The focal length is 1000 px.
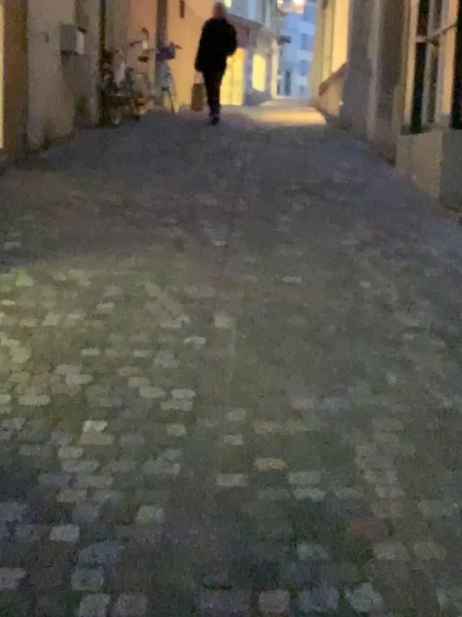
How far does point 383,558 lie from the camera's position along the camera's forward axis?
2.32 meters

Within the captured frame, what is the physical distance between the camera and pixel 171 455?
288 cm

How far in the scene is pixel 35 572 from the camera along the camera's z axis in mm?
2252

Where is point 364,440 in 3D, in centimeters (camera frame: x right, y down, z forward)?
(40, 39, 300)

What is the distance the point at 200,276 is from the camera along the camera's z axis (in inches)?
193

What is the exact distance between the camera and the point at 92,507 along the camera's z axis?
255 centimetres

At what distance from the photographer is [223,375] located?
3.56 metres

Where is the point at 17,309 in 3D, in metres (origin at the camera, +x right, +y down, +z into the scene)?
(-0.91, 0.00, 4.30)

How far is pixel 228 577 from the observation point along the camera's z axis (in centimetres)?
225

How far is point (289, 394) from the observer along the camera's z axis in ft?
11.1

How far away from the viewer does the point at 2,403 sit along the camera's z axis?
3.23 meters
